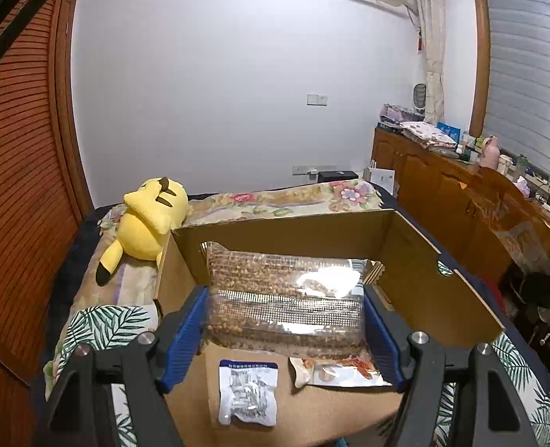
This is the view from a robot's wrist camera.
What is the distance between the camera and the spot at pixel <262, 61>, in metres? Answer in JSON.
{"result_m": 1.471}

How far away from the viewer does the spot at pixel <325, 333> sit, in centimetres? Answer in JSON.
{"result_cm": 9.5}

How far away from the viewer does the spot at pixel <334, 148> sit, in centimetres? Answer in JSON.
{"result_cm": 198.0}

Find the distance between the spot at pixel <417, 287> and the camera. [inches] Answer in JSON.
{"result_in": 10.7}

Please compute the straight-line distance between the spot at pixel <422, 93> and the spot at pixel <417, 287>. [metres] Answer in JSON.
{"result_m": 2.173}

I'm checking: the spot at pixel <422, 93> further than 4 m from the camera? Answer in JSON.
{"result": false}

